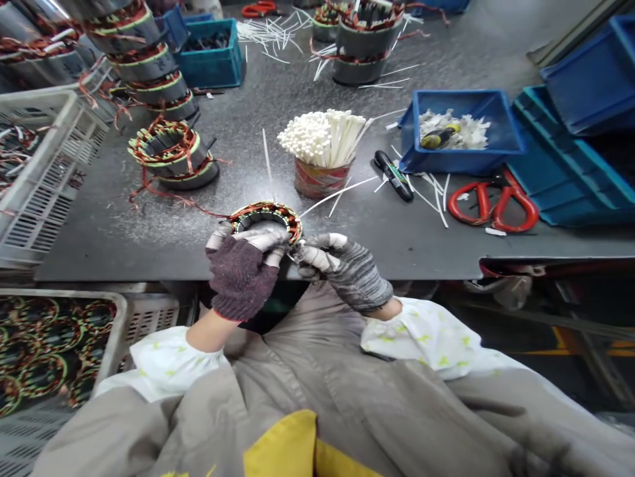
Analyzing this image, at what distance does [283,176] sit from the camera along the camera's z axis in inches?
15.68

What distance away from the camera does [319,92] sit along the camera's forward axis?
1.688 ft

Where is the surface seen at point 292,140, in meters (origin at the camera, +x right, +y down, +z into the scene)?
(-0.035, -0.167, 0.268)

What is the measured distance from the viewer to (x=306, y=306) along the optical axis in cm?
49.1

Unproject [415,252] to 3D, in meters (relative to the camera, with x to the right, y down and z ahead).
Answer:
(0.143, 0.028, 0.363)

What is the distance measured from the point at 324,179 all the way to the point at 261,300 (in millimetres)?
242

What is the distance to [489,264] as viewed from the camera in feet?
2.073

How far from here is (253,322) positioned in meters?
0.506

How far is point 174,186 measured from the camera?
1.175 feet

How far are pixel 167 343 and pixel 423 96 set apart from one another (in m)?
0.668

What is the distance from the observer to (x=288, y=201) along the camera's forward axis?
1.246 ft

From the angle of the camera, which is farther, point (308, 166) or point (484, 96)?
point (484, 96)

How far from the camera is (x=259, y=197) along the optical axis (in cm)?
37.5

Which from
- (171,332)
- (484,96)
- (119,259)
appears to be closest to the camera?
(171,332)

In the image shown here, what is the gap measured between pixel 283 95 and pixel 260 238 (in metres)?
0.536

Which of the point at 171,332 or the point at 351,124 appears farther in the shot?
the point at 351,124

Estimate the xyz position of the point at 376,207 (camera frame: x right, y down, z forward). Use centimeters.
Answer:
(9.4, -7.0, 39.0)

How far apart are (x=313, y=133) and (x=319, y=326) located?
0.428 metres

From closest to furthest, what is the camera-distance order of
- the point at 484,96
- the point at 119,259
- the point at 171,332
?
the point at 171,332
the point at 119,259
the point at 484,96

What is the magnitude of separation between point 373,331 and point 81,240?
0.521 m

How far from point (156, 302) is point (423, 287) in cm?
86.9

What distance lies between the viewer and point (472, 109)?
476 mm
